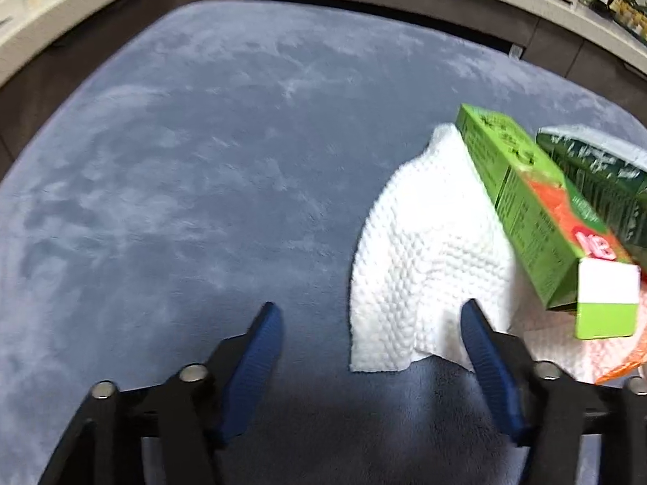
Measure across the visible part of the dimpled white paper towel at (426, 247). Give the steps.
True size ≈ 6.5 cm
Edges: (357, 248), (511, 246)
Size in the image = √((511 - 357)² + (248 - 246)²) = 154 px
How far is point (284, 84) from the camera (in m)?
0.225
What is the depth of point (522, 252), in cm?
12.6
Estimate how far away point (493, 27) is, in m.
0.559
